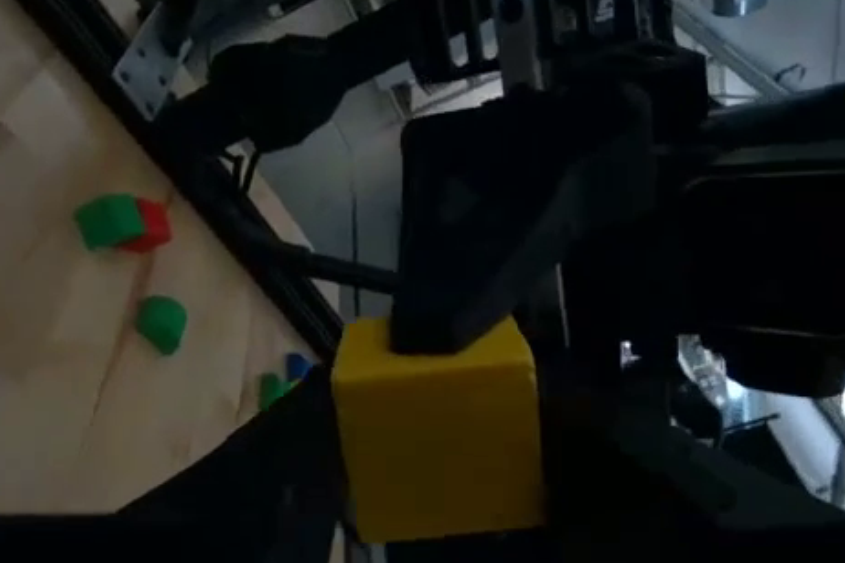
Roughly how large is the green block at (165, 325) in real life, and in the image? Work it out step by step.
Real size ≈ 3.4 cm
Edges: (138, 316), (183, 331)
Apparent size = sqrt((183 - 138)^2 + (331 - 316)^2) = 47 px
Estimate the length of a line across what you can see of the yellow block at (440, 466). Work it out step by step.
Real size ≈ 3.0 cm
Edges: (431, 356), (447, 535)
Apparent size = sqrt((447 - 431)^2 + (535 - 356)^2) = 180 px
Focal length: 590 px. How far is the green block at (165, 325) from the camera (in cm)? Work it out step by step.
Distance = focal length * real size / apparent size = 590 * 3.4 / 47 = 42.7 cm
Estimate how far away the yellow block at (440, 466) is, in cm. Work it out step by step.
Distance = focal length * real size / apparent size = 590 * 3.0 / 180 = 9.8 cm
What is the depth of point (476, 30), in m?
0.165
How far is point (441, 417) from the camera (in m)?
0.090
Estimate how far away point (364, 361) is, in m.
0.094
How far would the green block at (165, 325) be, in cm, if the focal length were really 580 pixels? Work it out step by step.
Distance = focal length * real size / apparent size = 580 * 3.4 / 47 = 42.0 cm
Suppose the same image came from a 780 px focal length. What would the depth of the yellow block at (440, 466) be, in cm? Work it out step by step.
Distance = focal length * real size / apparent size = 780 * 3.0 / 180 = 13.0 cm
